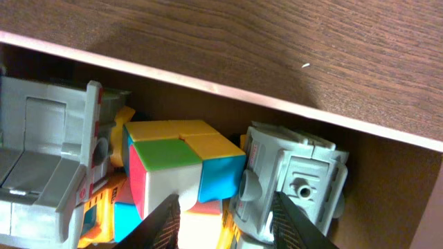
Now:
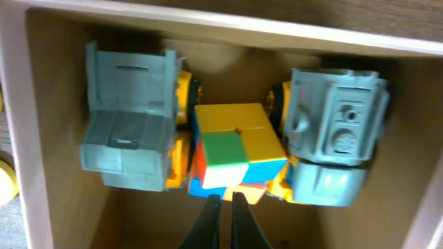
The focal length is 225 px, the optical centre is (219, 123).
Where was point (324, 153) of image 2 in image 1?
[271, 232]
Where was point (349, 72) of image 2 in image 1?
[306, 141]
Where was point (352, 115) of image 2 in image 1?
[306, 191]
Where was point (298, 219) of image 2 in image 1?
out of view
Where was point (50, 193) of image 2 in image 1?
out of view
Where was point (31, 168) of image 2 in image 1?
out of view
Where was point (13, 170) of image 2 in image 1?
out of view
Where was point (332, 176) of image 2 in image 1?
out of view
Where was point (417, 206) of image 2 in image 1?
out of view
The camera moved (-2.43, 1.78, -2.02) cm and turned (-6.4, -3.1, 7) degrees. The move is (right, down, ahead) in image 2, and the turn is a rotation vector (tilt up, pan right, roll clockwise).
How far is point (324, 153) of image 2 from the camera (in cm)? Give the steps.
Same point in image 1: (271, 232)
Lens distortion: small
Without the rotation = (271, 232) rotated by (6.4, 3.1, -7) degrees = (292, 196)
Shift in y = 196 - 153 = 43 px
Pixels from centre = 196 - 123 = 73 px
Depth = (focal length * move down - pixels from centre * move ahead) / shift = (225 * 1.78 - 73 * (-2.02)) / 43 = (400.5 - (-147.46)) / 43 = 547.96 / 43 = 12.7 cm
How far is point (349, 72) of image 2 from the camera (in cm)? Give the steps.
Same point in image 1: (306, 141)
Lens distortion: small
Without the rotation = (306, 141) rotated by (6.4, 3.1, -7) degrees = (320, 104)
Shift in y = 104 - 72 = 32 px
Pixels from centre = 104 - 123 = -19 px
Depth = (focal length * move down - pixels from centre * move ahead) / shift = (225 * 1.78 - (-19) * (-2.02)) / 32 = (400.5 - 38.38) / 32 = 362.12 / 32 = 11.3 cm
